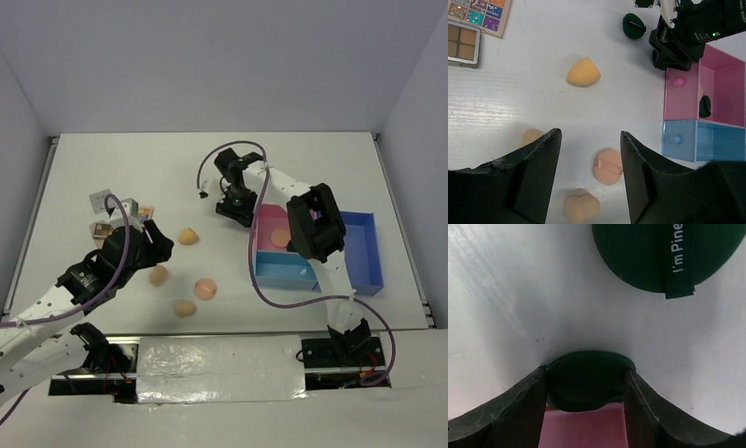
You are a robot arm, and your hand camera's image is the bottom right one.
Operator: What is the fingertip distance to the dark green disc @ 587,373, in centimetres? Format: JSON
Robot: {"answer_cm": 0.7}
